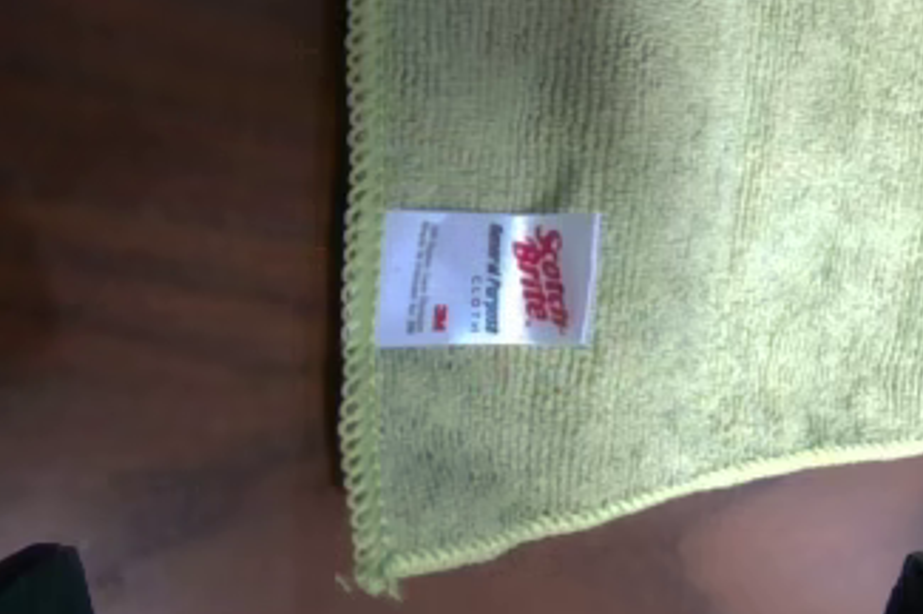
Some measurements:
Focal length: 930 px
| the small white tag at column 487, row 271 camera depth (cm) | 14.4 |
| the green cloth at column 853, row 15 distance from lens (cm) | 17.9 |
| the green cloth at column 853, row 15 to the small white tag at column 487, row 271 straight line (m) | 0.094 |
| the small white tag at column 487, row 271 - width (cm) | 2.0 |
